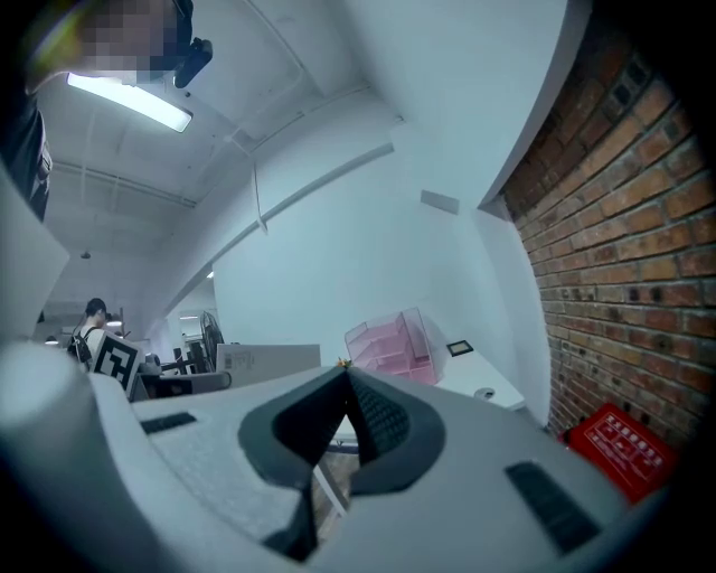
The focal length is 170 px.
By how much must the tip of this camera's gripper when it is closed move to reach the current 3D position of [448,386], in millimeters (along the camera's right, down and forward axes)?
(339, 297, 396)

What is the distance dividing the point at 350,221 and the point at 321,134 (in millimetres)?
885

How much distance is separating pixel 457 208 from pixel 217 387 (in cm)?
114.2

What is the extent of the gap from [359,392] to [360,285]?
3.140 ft

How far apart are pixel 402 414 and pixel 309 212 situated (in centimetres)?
134.4

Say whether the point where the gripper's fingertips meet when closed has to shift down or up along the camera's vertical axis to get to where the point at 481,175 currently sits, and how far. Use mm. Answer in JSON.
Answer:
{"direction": "up", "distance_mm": 515}

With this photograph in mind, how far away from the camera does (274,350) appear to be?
0.269 meters

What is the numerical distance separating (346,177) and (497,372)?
54.98 inches

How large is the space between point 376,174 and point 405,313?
37.18 inches

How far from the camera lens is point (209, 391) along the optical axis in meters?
0.166

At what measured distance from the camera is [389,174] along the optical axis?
0.995 m

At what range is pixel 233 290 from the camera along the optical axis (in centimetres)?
148.5

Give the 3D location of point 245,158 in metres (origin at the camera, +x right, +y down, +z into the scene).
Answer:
(-1.275, -1.524, 1.488)

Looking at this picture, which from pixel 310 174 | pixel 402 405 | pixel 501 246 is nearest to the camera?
pixel 402 405

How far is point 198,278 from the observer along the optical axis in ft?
6.060

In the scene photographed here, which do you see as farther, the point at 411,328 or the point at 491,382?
the point at 411,328

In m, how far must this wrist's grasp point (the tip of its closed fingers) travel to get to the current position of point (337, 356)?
1.063

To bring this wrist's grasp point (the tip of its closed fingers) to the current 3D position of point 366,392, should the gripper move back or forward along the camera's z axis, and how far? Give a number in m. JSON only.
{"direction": "back", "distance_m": 0.026}

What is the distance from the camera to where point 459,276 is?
0.848 metres

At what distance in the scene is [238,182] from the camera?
147.3 centimetres

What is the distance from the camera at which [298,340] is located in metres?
1.193

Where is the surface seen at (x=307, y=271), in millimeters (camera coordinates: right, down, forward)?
(-336, -118, 1179)

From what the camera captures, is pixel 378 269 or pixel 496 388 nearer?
pixel 496 388

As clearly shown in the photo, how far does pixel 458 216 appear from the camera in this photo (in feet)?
2.791

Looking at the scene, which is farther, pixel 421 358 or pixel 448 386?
pixel 421 358

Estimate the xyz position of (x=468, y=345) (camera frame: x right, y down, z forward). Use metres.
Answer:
(0.582, 0.293, 0.742)

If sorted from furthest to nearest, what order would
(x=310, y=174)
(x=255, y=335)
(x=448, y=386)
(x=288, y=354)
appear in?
(x=255, y=335) > (x=310, y=174) > (x=448, y=386) > (x=288, y=354)
